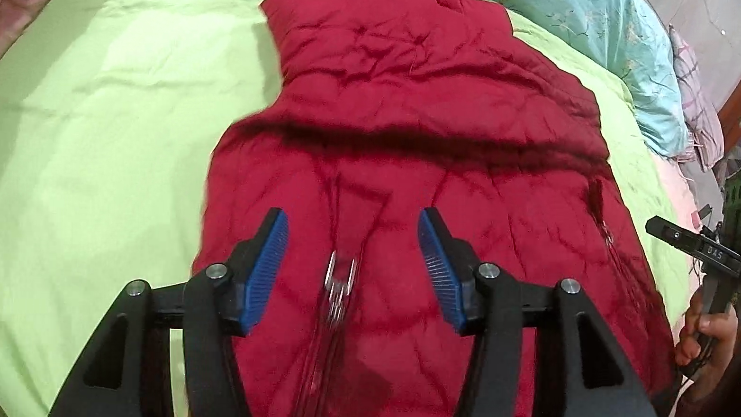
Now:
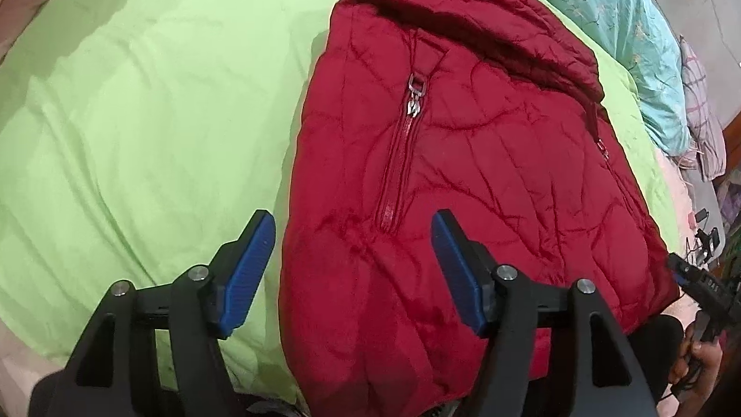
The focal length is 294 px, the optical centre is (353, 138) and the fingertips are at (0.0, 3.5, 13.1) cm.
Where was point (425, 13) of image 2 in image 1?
[355, 133]
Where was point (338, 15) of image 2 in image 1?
[215, 176]
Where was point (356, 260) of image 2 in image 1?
out of view
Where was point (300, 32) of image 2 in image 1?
[186, 183]
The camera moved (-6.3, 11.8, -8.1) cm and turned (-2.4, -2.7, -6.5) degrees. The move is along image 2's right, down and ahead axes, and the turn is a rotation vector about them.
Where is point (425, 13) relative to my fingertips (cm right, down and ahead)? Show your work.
Same point in image 1: (355, 133)
Lens distortion: too large to triangulate
Estimated depth ~ 28.0 cm
Right of the camera ~ 7.5 cm
Down from the camera ~ -12.9 cm
From the fingertips = (right, down, depth) - fingertips = (7.5, -12.9, 28.0) - (0.0, 3.5, 13.1) = (7.5, -16.4, 14.9) cm
Between the fingers? no
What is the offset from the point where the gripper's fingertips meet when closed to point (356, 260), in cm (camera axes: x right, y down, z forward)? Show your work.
Same point in image 1: out of view, so can't triangulate
Estimated depth ~ 13.8 cm
Right of the camera ~ 0.1 cm
Down from the camera ~ 6.1 cm
From the fingertips = (right, down, depth) - fingertips = (0.1, 6.1, 13.8) - (0.0, 3.5, 13.1) = (0.1, 2.6, 0.7) cm
Between the fingers? no
